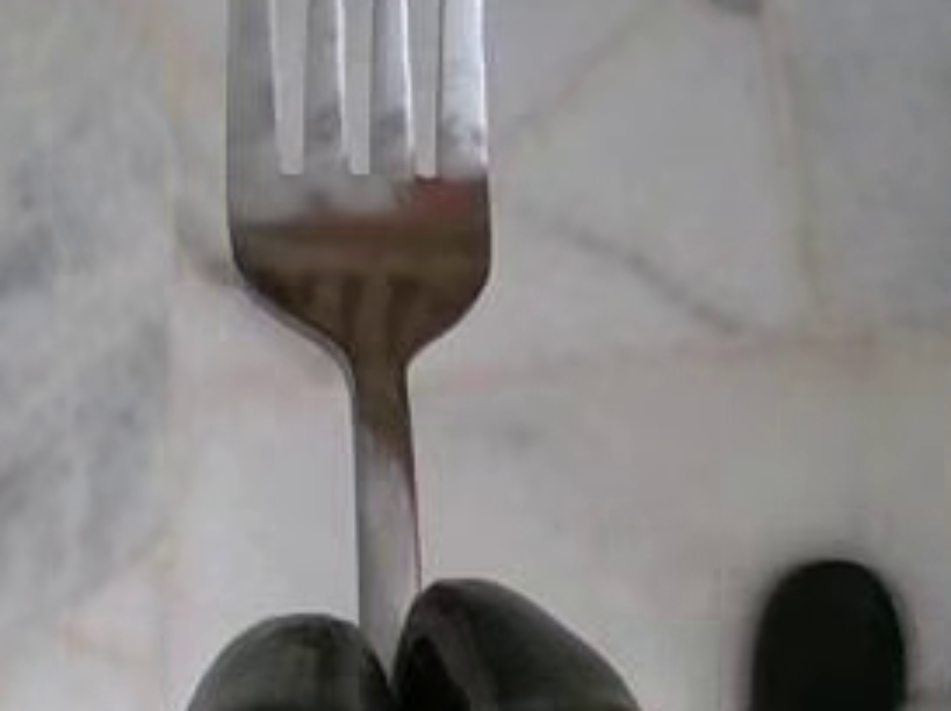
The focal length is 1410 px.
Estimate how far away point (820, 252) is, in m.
0.644
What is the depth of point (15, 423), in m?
0.721
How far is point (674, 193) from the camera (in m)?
0.657
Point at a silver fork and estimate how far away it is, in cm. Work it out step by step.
Position in the image: (370, 259)
Edges: (231, 217), (485, 217)
Size in the image = 485 - 231 = 254 px
Physical size ≈ 2.3 cm
Distance from the camera = focal length * physical size / size in the image = 1410 * 2.3 / 254 = 12.8 cm
